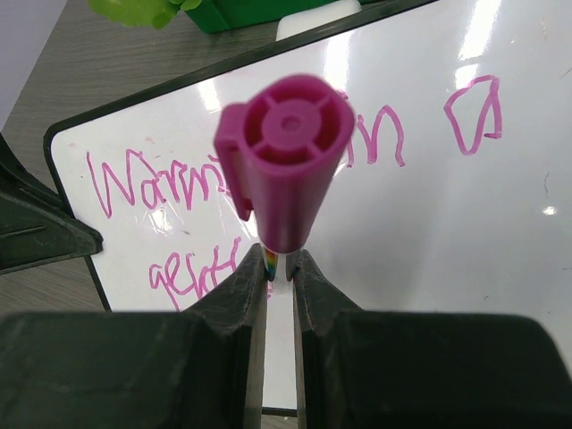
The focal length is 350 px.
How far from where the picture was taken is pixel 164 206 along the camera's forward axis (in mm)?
205

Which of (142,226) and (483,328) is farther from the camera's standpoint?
(142,226)

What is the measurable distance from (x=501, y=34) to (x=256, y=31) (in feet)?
1.007

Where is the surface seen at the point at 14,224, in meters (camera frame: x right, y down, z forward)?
(-0.175, 0.007, 0.222)

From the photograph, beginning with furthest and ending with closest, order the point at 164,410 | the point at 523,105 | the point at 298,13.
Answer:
the point at 298,13
the point at 523,105
the point at 164,410

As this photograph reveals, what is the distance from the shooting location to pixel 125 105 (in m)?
0.193

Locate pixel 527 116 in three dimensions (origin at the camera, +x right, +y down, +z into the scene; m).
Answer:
(0.093, -0.038, 0.134)

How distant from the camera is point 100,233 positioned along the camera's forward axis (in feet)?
0.751

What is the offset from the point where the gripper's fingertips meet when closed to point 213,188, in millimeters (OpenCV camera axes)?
(-37, -32, 41)

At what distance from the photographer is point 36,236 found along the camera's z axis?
22.6cm

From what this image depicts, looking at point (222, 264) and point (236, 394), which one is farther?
point (222, 264)

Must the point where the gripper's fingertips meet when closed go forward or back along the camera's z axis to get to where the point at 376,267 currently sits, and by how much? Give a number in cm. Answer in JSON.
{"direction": "forward", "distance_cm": 1.9}

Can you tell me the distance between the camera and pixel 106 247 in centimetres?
23.1

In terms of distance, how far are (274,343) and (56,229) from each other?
15.8 cm

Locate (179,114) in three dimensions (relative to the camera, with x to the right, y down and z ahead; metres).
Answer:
(-0.057, -0.052, 0.184)

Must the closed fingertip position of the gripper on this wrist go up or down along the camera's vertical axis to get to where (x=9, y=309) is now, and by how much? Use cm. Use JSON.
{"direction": "down", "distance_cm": 9.4}

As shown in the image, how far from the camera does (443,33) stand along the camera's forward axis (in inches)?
5.32

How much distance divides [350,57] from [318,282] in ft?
0.331

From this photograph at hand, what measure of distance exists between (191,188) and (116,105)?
63mm

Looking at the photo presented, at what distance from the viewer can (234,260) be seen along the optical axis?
199 millimetres

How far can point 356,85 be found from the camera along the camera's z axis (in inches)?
5.96

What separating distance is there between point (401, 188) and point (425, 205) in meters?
0.013

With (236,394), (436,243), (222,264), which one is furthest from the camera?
(222,264)

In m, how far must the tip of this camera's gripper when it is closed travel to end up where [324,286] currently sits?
0.053

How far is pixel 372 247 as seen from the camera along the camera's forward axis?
0.549 ft

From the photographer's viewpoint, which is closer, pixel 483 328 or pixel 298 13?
pixel 483 328

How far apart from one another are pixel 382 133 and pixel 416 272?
6.6 centimetres
